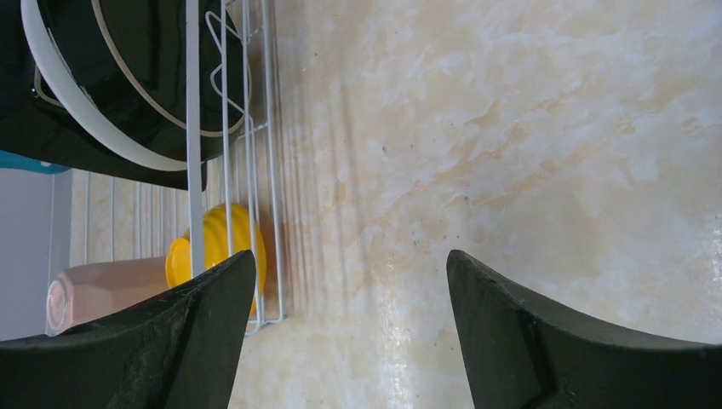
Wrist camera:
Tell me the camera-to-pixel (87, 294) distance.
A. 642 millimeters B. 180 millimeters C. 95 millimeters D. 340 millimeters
D.
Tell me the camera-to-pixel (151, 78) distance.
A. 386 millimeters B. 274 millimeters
B.
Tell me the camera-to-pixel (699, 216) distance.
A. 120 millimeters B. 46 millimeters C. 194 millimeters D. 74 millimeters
C.
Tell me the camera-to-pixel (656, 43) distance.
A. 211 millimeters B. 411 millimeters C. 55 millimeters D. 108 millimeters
A.
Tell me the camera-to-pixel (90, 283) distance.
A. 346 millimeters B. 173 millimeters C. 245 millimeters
A.
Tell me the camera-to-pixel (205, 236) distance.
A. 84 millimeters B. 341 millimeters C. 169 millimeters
B.
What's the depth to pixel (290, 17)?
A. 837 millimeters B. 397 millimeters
B.
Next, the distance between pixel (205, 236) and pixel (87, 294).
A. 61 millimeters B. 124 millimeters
B.
